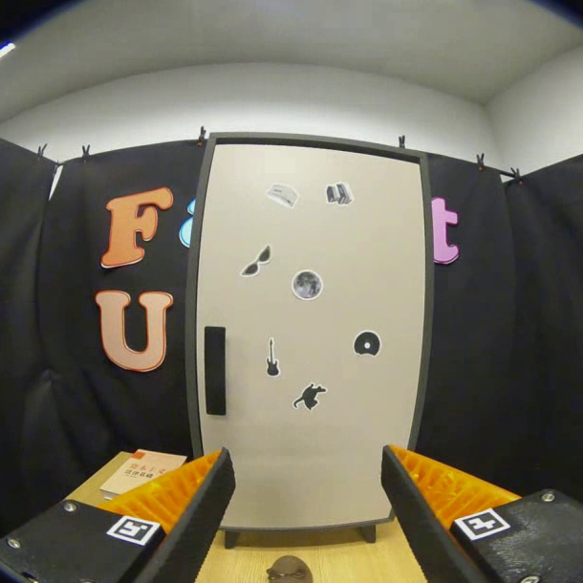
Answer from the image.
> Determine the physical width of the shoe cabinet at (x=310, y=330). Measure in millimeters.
360 millimeters.
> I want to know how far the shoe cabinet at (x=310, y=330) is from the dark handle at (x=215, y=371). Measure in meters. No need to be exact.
0.15 meters.
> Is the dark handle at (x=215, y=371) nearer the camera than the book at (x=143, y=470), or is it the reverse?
The dark handle.
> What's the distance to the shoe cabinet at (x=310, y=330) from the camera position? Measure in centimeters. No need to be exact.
44 centimeters.
